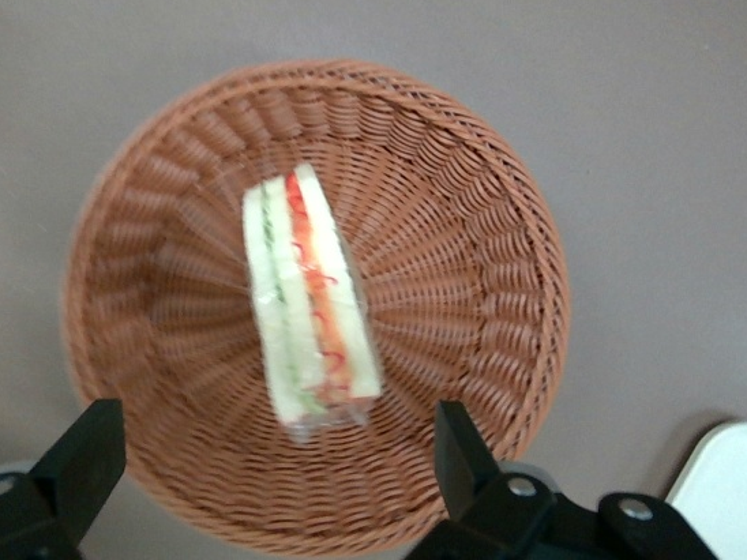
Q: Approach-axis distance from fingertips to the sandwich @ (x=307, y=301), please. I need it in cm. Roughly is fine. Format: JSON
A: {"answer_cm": 9}
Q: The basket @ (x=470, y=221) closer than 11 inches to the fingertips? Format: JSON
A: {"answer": true}
